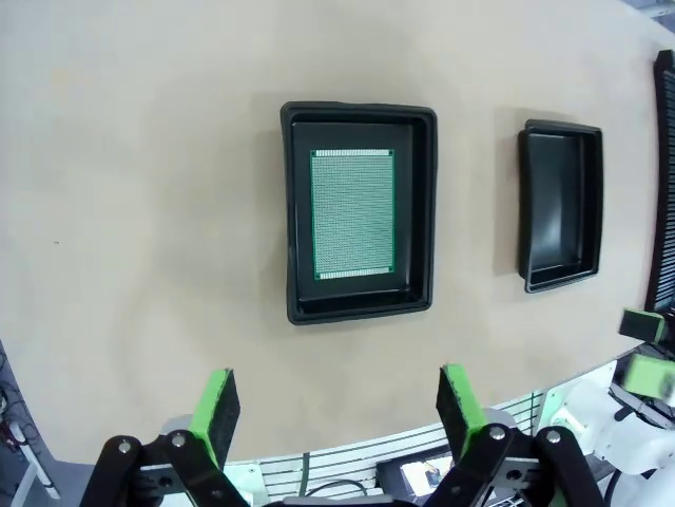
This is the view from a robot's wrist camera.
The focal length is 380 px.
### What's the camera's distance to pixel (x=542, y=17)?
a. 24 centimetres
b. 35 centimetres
b

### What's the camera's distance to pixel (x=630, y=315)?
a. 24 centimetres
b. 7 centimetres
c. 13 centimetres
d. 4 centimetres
a

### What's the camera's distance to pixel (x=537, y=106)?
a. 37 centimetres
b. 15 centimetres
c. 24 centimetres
a

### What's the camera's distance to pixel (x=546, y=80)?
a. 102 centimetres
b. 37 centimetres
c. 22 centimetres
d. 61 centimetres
b

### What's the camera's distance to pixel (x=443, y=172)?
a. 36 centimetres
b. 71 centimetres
a

